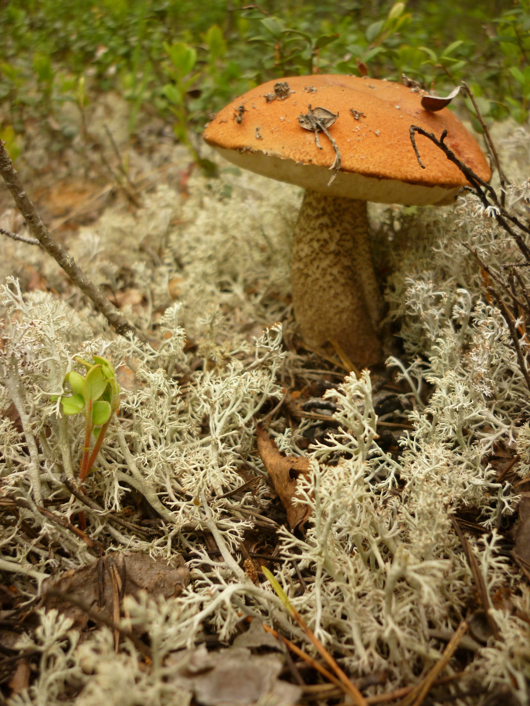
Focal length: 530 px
(1) What's the end-to-end length of the green seedling, in m? Roughly is fine. Format: JSON
Solution: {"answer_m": 0.04}
(2) Is the mushroom stem near <336, 278> small enough across to fit a 0.049 meters opening? Format: JSON
Solution: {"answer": true}
(3) What's the grasp width for the green seedling, in m? Roughly is fine. Format: JSON
Solution: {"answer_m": 0.02}
(4) How wide is the mushroom, for grasping purposes, in m? Roughly is fine. Format: JSON
Solution: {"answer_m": 0.11}
